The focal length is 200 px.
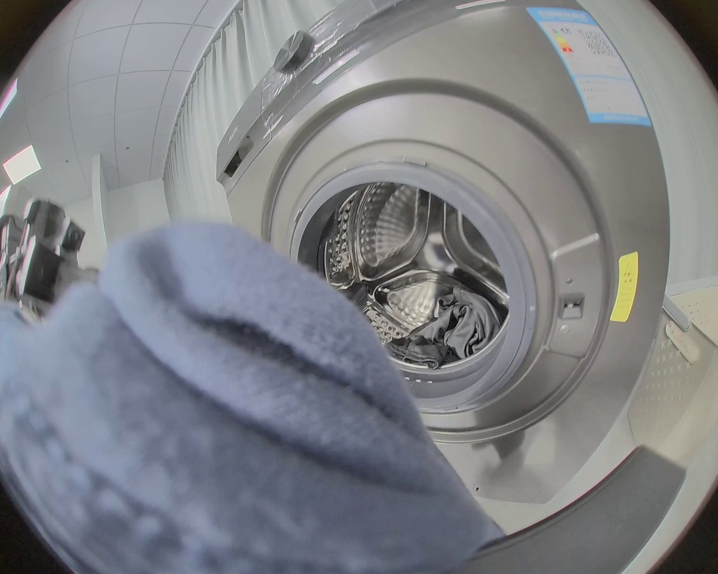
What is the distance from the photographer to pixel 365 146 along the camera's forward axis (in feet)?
0.568

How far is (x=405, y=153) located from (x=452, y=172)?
0.045 meters

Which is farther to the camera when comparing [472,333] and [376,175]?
[472,333]

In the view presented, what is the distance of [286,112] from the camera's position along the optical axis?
0.189 m

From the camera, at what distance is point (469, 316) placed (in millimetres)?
352

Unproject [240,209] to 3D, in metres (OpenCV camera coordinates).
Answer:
(-0.219, -0.144, 0.328)

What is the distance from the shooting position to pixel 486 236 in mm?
139

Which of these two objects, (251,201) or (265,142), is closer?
(265,142)

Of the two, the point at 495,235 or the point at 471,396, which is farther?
the point at 471,396

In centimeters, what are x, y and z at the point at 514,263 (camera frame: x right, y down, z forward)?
(12.1, -1.9, 13.3)

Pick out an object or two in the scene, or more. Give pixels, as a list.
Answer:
- lit panel (21, 164)

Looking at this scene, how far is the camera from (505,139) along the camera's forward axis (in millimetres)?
105

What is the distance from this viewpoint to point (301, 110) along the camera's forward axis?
0.178 metres

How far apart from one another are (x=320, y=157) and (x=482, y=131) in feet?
0.553

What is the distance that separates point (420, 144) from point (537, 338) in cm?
19.7

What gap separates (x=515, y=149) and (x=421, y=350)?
30.7cm

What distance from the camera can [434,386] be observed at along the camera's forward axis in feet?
0.886

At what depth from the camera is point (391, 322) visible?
56.9cm
